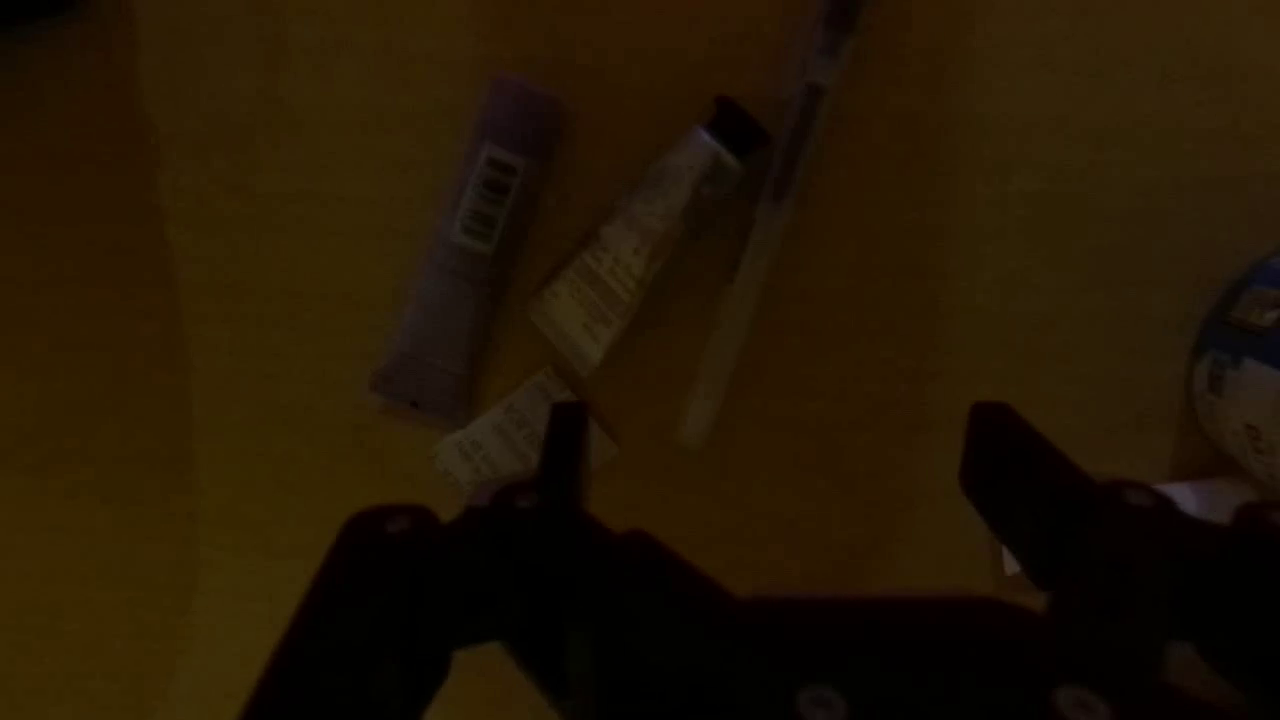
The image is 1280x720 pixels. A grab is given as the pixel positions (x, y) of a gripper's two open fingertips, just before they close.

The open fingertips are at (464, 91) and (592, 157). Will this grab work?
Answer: Yes

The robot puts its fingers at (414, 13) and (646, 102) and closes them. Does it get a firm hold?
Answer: No

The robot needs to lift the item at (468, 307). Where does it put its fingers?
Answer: [[394, 230], [547, 291]]

